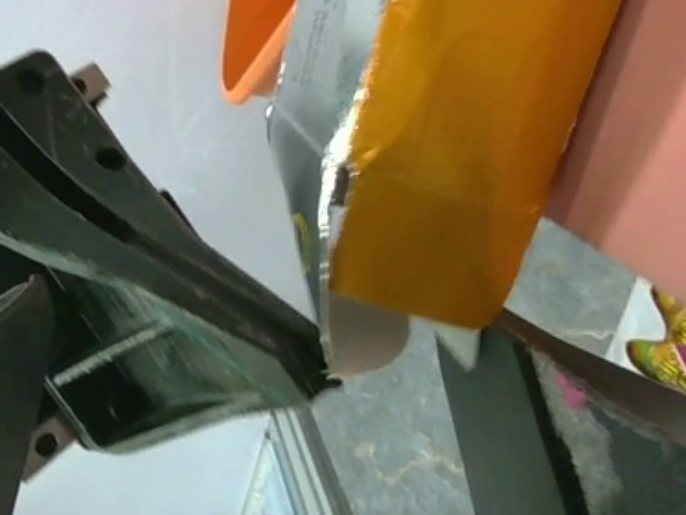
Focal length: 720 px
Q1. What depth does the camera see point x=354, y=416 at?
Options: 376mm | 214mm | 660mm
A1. 660mm

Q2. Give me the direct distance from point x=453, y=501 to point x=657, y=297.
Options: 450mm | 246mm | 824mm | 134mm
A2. 246mm

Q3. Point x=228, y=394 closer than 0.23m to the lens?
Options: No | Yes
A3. Yes

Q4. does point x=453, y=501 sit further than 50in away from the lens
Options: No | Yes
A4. No

